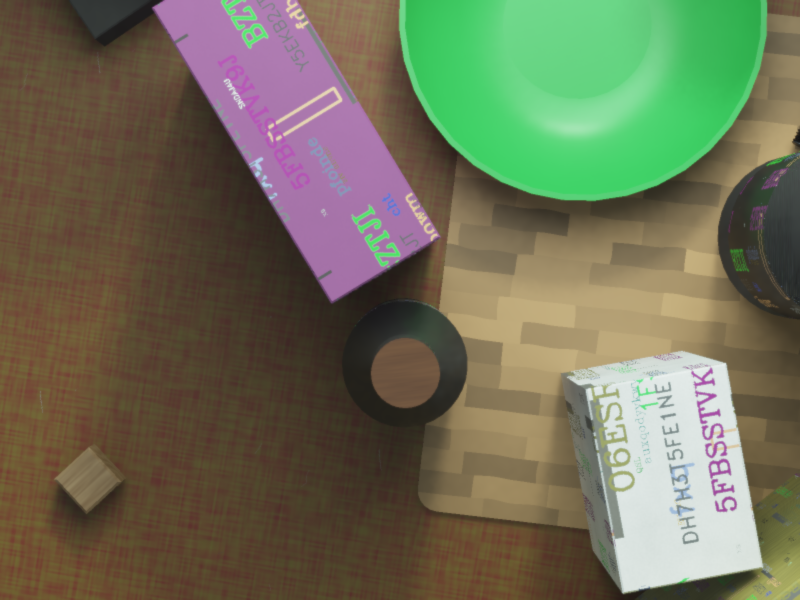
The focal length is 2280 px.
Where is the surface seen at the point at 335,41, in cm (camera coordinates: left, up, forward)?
(3.5, 13.9, 122.4)

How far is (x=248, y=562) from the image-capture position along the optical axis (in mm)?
1227

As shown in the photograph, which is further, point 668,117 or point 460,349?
point 668,117

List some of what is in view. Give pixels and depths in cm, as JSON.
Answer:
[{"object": "cube", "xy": [90, 478], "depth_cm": 120.1}]

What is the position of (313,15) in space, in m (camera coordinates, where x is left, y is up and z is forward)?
(0.046, 0.153, 1.223)

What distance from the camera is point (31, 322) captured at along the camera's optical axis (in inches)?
48.25

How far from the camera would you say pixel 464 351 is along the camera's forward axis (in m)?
1.083

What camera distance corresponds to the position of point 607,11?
1.217 meters

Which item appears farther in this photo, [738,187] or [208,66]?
[738,187]

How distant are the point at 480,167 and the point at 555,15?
0.101 metres

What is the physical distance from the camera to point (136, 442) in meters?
1.227

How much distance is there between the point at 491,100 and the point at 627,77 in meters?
0.074

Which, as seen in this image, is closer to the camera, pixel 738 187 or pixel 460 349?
pixel 460 349

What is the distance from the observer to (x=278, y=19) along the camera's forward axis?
1011mm

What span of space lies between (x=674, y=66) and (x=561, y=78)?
60mm

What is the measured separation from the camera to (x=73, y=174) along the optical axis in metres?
1.225

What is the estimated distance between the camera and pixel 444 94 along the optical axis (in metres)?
1.196

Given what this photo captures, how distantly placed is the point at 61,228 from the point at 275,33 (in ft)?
0.856
